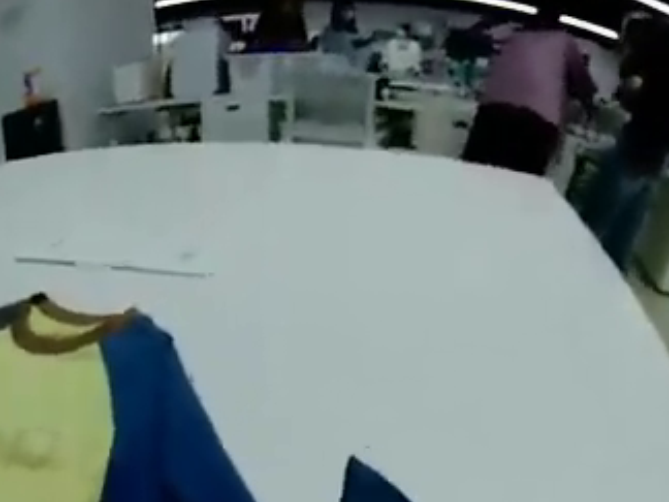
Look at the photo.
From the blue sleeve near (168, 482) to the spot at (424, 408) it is 16 cm.
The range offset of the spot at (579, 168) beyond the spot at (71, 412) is 174 cm.
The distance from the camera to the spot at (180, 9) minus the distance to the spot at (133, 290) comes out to 427 cm.
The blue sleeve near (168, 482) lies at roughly 19 cm from the camera.
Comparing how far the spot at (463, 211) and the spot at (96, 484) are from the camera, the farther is the spot at (463, 211).
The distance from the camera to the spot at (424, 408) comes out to 26 cm.
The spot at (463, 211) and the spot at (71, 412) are 53 cm apart.
